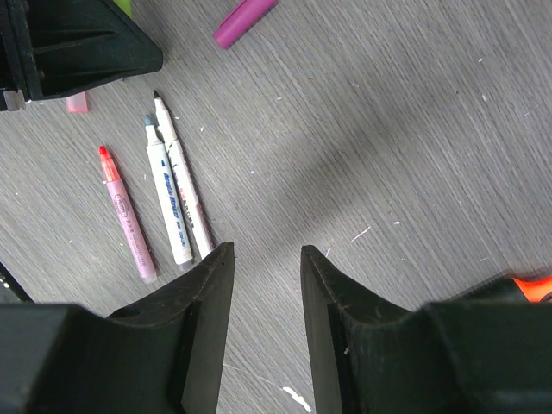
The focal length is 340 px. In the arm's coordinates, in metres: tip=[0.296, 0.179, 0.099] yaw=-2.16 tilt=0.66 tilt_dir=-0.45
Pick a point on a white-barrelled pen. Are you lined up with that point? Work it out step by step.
White-barrelled pen: pixel (158, 155)
Where the gripper would land if lowered straight down: (282, 208)
Offset right in the picture ≈ -0.084 m
Offset up in the picture ≈ 0.036 m
Picture right, in the arm's axes = (cos(yaw), sin(yaw)) = (cos(-2.16), sin(-2.16)) = (-0.556, -0.831)
Picture up, in the arm's axes = (-sin(yaw), cos(yaw)) = (0.831, -0.556)
Move = offset right · picture right + offset up · picture up = -0.084 · (-0.556, -0.831) + 0.036 · (0.831, -0.556) = (0.077, 0.050) m
Target = tip + move = (0.296, 0.179) + (0.077, 0.050) = (0.373, 0.229) m
Distance to move = √(0.077² + 0.050²) = 0.092 m
Lined up (within 0.02 m)? 0.092 ≥ 0.02, so no
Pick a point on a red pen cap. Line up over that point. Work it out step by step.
Red pen cap: pixel (233, 34)
Where the gripper would land if lowered straight down: (282, 208)
Offset right in the picture ≈ -0.029 m
Offset up in the picture ≈ 0.110 m
Picture right, in the arm's axes = (cos(yaw), sin(yaw)) = (cos(-2.16), sin(-2.16)) = (-0.556, -0.831)
Picture up, in the arm's axes = (-sin(yaw), cos(yaw)) = (0.831, -0.556)
Move = offset right · picture right + offset up · picture up = -0.029 · (-0.556, -0.831) + 0.110 · (0.831, -0.556) = (0.108, -0.037) m
Target = tip + move = (0.296, 0.179) + (0.108, -0.037) = (0.404, 0.142) m
Distance to move = √(0.108² + (-0.037)²) = 0.114 m
Already lined up (within 0.02 m)? 0.114 ≥ 0.02, so no
